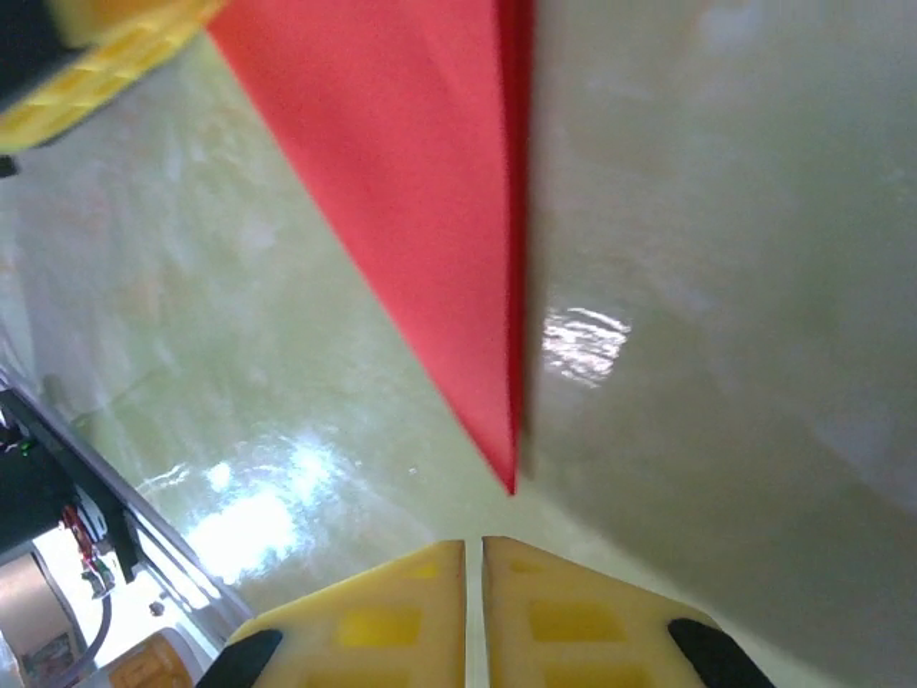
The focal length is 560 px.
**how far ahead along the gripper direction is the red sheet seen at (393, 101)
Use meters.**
0.033 m.

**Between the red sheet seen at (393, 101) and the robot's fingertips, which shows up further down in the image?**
The robot's fingertips.

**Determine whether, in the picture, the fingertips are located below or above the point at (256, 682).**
Above.

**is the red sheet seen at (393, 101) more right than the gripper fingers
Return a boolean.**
False

